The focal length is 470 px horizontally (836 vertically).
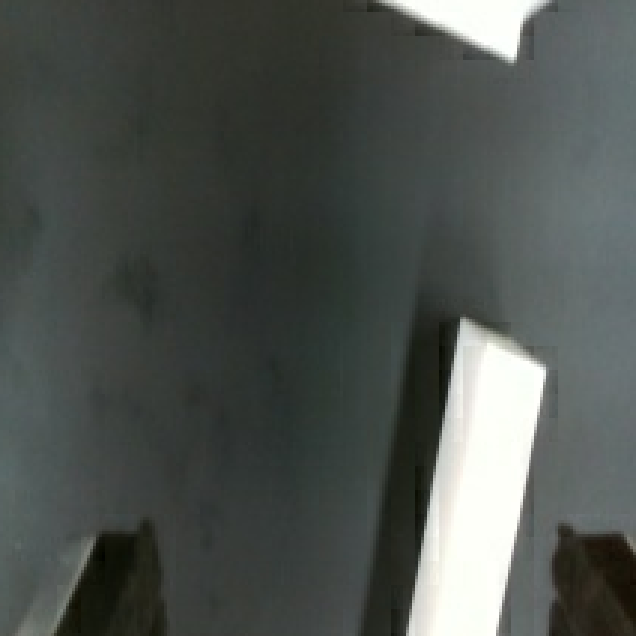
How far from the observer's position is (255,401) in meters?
0.191

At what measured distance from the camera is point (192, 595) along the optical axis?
198mm

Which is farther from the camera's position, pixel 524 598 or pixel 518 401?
pixel 524 598

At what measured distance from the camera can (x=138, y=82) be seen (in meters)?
0.179

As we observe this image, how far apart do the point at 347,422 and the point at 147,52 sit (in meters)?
0.111

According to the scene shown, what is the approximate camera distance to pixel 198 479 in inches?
7.62

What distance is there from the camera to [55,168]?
18.1cm

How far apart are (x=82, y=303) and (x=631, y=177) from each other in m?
0.216

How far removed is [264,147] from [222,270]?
0.032m

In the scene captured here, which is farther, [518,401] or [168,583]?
[168,583]

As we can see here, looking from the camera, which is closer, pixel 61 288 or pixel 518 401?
pixel 518 401

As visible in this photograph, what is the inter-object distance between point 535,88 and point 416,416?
0.085 m

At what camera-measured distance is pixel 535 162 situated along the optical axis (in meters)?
0.182

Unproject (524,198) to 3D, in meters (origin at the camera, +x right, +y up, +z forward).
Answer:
(0.080, 0.026, 0.183)

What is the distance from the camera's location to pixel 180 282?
0.610 feet

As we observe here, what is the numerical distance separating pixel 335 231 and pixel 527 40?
0.083m

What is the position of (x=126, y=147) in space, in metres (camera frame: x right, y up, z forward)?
(-0.073, 0.036, 0.181)

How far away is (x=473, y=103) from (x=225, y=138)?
0.095 meters

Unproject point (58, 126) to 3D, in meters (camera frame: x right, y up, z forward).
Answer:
(-0.098, 0.041, 0.180)

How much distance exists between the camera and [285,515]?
19.5cm

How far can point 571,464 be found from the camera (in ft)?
0.634
